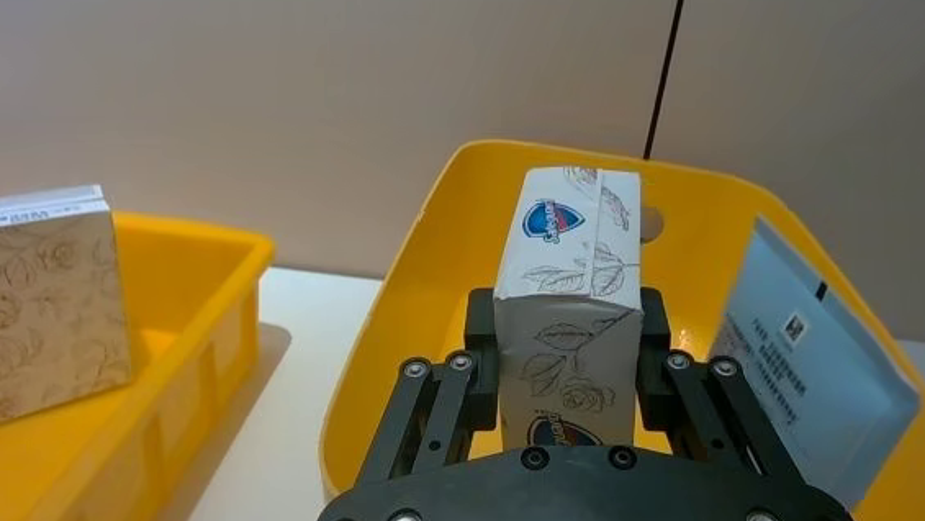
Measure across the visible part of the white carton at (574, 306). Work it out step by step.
Physical size ≈ 3.4 cm
Edge pixels: (495, 308), (640, 306)
Size in the image = √((640 - 495)² + (308 - 306)²) = 145 px
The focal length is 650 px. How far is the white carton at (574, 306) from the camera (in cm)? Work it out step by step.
Distance = focal length · physical size / size in the image = 650 · 3.4 / 145 = 15.2 cm
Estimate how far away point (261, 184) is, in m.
0.441
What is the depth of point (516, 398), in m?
0.164
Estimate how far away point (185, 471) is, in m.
0.295
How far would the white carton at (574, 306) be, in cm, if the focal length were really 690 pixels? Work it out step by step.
Distance = focal length · physical size / size in the image = 690 · 3.4 / 145 = 16.2 cm
